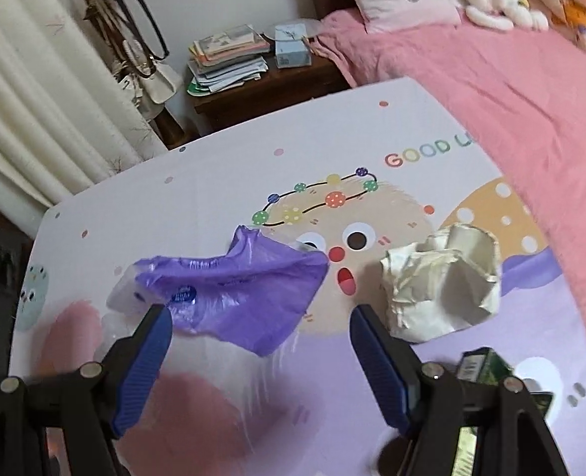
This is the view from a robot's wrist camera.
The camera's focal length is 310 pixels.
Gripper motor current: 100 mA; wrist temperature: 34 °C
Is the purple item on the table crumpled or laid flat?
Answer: crumpled
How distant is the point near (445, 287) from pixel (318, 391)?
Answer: 4 inches
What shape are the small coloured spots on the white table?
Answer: round dots
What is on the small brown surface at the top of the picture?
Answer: It is a stack of papers or booklets, with a small box-like item beside it.
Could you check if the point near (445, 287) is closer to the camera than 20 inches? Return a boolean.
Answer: True
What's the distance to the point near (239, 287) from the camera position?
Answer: 9 inches
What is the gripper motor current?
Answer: The gripper motor current is 100 mA.
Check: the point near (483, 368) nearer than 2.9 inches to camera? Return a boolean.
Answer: False
